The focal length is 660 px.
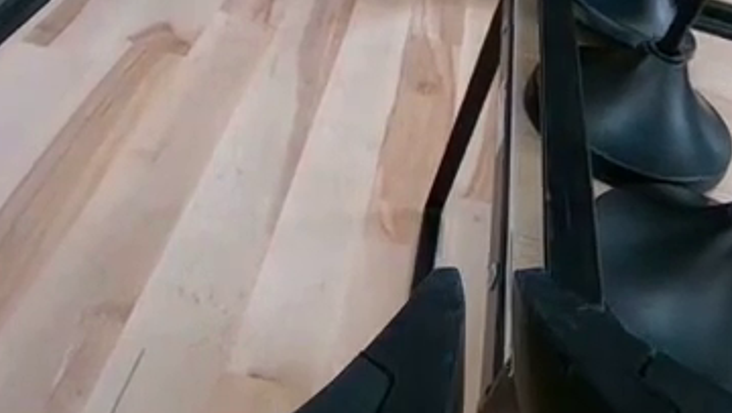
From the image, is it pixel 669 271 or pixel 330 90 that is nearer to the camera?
pixel 669 271

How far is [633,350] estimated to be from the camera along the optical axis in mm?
73

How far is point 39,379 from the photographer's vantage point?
0.272 m

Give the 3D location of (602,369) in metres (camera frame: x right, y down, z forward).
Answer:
(0.026, 0.018, 0.069)

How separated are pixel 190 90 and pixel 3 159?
0.107 meters

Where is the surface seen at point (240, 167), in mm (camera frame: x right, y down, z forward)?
(-67, -21, 372)

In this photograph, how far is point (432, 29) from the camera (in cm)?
51.4

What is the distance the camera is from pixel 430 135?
0.421 m

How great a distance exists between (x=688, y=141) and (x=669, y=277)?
0.209 feet

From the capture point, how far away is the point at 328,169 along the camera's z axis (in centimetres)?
38.3

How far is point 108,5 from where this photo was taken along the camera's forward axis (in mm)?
456

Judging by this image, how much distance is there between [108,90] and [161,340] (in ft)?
0.565

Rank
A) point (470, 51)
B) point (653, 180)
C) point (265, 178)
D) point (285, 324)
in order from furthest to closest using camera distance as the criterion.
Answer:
point (470, 51), point (265, 178), point (285, 324), point (653, 180)

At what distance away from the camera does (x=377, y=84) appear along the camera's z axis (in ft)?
1.475

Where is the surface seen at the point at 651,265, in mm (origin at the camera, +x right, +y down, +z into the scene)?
(65, 13, 144)

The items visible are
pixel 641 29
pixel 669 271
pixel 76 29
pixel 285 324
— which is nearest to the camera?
pixel 669 271

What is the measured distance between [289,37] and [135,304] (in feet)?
0.775

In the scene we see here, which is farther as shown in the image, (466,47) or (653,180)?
(466,47)

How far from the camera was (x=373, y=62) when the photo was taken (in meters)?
0.466

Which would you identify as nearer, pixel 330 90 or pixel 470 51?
pixel 330 90

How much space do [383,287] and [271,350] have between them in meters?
0.064

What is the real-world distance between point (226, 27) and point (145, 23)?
51 millimetres

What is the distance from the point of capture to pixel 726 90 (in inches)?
9.27
